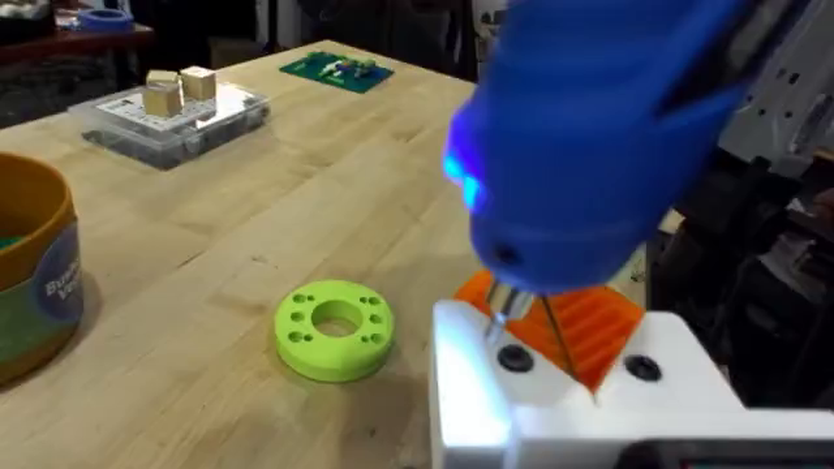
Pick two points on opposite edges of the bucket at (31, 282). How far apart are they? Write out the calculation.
Actual size ≈ 14.0 cm
Edge pixels: (42, 163), (42, 365)
Apparent size = 365 − 163 = 202 px
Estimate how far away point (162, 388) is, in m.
0.307
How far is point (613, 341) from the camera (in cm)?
12.4
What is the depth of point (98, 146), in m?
0.538
